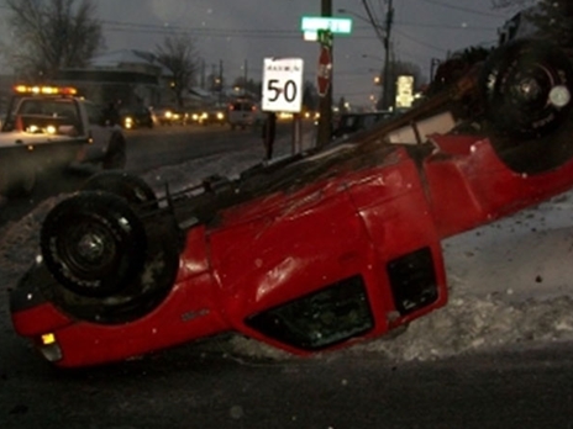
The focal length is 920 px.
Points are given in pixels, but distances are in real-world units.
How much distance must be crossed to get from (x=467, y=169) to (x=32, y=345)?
3.35 meters

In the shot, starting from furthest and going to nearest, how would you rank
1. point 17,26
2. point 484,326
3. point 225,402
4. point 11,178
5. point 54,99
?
point 17,26
point 54,99
point 11,178
point 484,326
point 225,402

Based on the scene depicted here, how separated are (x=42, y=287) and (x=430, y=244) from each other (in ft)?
8.21

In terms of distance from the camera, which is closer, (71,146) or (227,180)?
(227,180)

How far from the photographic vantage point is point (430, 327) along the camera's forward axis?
6.60 meters

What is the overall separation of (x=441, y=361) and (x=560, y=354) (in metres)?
0.80

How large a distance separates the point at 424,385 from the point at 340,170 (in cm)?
148

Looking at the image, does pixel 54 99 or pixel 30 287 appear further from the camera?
pixel 54 99

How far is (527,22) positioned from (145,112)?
35.0 metres

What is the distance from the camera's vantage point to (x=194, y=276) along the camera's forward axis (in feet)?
18.9

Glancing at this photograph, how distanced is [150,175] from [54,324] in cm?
1544

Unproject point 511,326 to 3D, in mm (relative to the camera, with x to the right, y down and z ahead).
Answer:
(1612, 799, 6588)

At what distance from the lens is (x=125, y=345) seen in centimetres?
586

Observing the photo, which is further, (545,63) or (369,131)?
(369,131)

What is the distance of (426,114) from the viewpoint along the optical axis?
7.33 metres

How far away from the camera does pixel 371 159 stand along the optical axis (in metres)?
6.01

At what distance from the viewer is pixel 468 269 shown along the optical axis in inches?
328

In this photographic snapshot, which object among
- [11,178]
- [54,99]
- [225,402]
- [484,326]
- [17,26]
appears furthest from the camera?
[17,26]

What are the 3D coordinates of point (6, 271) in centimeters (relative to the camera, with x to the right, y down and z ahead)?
(-300, 62, 998)

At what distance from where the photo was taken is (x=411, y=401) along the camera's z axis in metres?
5.33

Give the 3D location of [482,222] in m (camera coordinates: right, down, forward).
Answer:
(1.32, 0.05, 6.19)

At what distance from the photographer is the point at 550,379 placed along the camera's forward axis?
5.63 meters

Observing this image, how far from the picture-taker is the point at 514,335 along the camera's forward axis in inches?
255
